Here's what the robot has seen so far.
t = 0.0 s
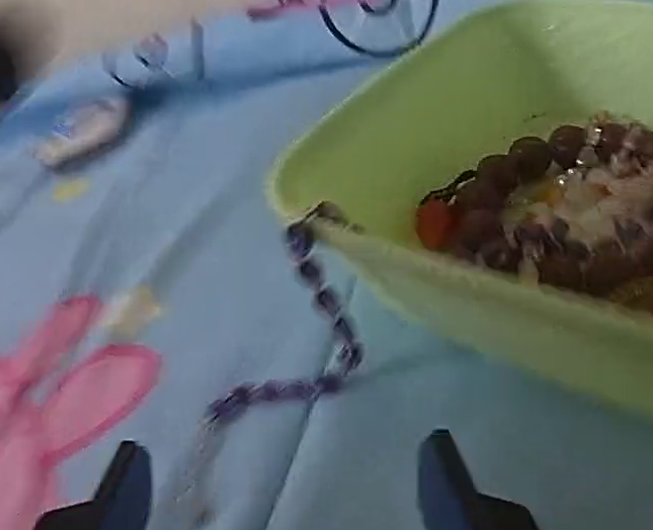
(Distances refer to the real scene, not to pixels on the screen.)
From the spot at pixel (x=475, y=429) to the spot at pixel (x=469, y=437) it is 0.3 cm.
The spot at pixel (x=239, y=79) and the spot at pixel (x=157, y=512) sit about 28.3 cm from each other.
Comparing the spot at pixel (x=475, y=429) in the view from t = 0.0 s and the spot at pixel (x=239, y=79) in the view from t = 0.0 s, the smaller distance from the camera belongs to the spot at pixel (x=475, y=429) in the view from t = 0.0 s.
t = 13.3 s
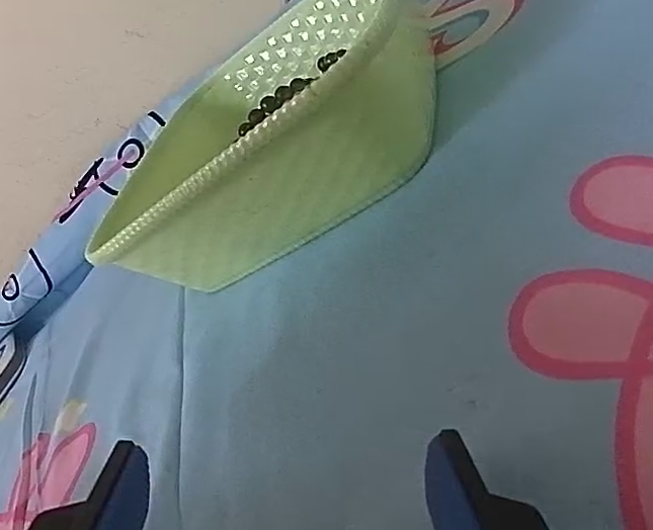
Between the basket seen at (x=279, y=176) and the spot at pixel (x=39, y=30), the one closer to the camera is the basket seen at (x=279, y=176).
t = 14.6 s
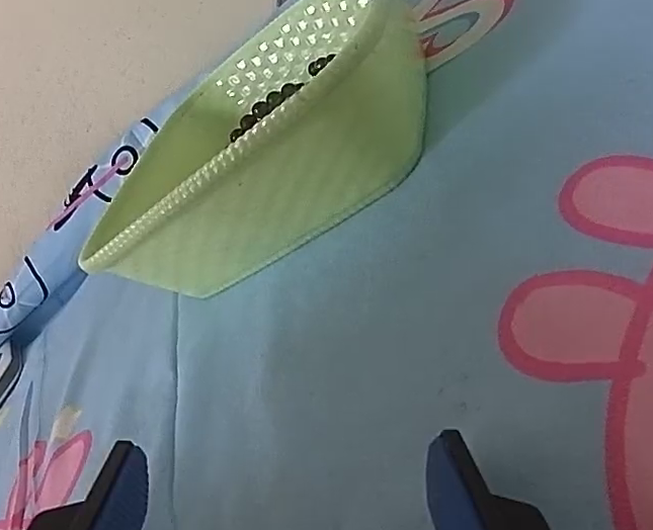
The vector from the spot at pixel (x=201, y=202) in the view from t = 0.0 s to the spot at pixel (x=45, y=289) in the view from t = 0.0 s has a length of 8.8 cm.
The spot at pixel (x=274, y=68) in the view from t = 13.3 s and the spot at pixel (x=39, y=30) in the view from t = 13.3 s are 21.0 cm apart.
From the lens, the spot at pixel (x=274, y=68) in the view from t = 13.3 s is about 35.4 cm away.
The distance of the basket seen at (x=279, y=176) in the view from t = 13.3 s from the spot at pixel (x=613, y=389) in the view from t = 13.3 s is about 13.6 cm.
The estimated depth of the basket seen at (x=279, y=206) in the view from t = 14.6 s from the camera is 22.8 cm.
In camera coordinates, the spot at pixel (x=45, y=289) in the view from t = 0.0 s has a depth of 27.9 cm.
